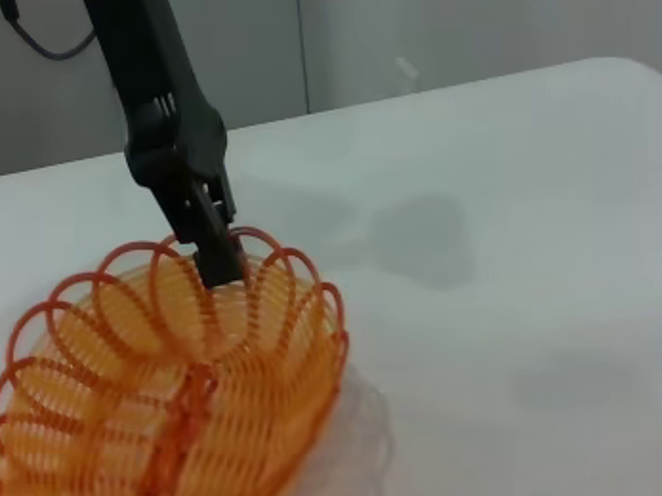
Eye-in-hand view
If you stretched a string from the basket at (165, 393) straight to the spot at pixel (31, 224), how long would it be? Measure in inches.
Estimated: 9.2 in.
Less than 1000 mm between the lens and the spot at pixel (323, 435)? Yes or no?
Yes
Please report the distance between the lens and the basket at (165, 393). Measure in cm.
Its depth is about 50.8 cm.
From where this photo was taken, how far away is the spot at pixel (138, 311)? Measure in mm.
Around 533 mm.
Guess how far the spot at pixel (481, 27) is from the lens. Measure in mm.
Depth: 1250 mm.
